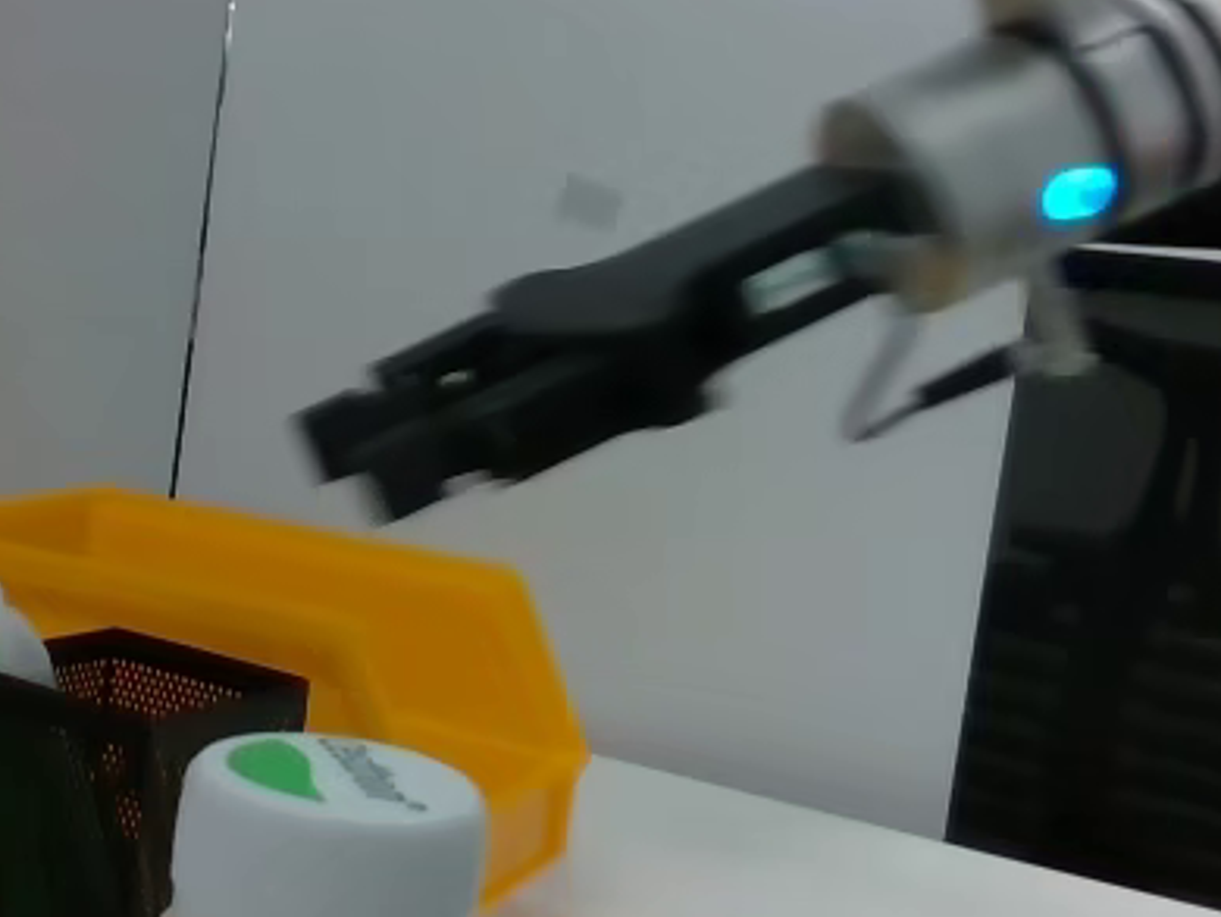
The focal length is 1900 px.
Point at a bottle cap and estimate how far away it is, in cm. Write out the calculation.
Pixel: (327, 855)
Edges: (177, 845), (478, 885)
Size in pixels = √((478 − 177)² + (885 − 845)²) = 304 px
True size ≈ 3.1 cm
Distance = focal length × true size / size in pixels = 1900 × 3.1 / 304 = 19.4 cm
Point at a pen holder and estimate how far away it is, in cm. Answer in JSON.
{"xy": [57, 780], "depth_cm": 47.6}
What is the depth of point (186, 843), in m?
0.19
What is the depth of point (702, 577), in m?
0.90
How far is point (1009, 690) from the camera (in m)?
1.72
